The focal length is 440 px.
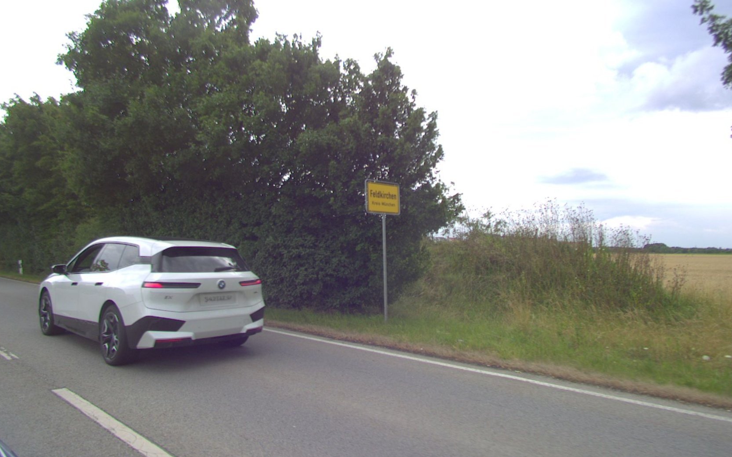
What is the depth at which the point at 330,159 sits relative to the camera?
1094 cm

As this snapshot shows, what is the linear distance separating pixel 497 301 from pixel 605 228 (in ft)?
13.0

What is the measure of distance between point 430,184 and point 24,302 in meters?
12.2

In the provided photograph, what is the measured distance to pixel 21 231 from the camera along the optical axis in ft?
84.6

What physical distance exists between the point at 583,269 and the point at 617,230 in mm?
1434

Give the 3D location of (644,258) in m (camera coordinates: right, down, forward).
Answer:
(7.00, 0.72, 11.22)

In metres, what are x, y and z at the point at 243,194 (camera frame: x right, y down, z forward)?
(-3.30, -0.88, 11.68)

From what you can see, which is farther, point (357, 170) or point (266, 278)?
point (357, 170)

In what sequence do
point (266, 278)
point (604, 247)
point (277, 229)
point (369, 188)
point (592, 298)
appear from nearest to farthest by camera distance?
point (266, 278)
point (369, 188)
point (277, 229)
point (592, 298)
point (604, 247)

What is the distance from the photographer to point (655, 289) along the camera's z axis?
12.9m

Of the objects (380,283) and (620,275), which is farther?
(620,275)

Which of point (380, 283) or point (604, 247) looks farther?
point (604, 247)

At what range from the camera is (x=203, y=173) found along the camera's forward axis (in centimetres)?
1330

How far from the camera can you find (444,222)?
1047 cm

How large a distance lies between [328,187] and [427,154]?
8.74ft

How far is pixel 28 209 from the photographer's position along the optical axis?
2293 centimetres

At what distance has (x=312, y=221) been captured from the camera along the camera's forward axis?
11.0 meters

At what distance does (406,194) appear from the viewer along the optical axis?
10.2 m

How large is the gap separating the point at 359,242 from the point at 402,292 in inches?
83.5

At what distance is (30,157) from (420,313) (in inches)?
830

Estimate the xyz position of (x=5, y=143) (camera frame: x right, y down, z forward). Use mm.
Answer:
(-21319, -4879, 25330)

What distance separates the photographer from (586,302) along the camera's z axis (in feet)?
37.6

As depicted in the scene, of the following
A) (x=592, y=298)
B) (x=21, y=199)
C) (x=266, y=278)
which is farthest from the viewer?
(x=21, y=199)
